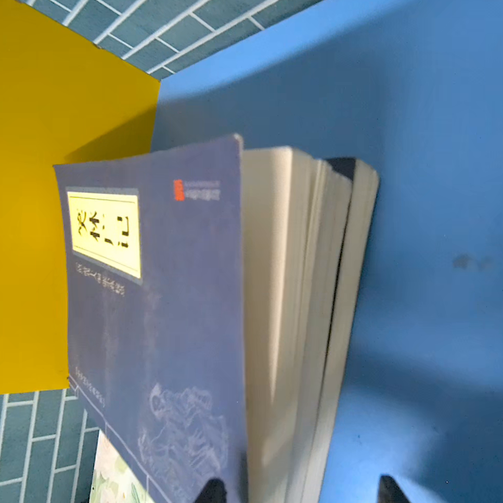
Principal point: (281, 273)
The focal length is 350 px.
(1) Using the camera axes x forward, y left, z up, what are the x, y, z coordinates of the yellow title label in inches?
Solution: (6.3, 3.4, 1.4)
(2) Work out the vector from the gripper's fingertips to the book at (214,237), giving x, y, z in inches along the camera axes x forward, y left, z up.
Solution: (0.0, 0.8, 2.5)
